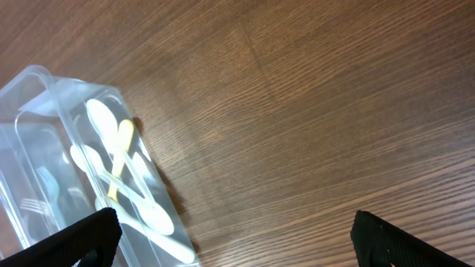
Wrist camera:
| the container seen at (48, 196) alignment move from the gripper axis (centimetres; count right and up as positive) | (-30, -18) |
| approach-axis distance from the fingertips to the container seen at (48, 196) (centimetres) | 23 |
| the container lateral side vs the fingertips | left |
